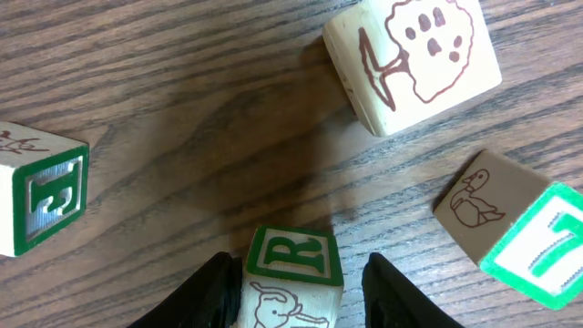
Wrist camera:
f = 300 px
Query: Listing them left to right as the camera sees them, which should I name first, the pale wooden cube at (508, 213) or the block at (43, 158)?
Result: the block
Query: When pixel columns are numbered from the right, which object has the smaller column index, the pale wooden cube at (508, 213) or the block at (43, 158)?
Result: the pale wooden cube
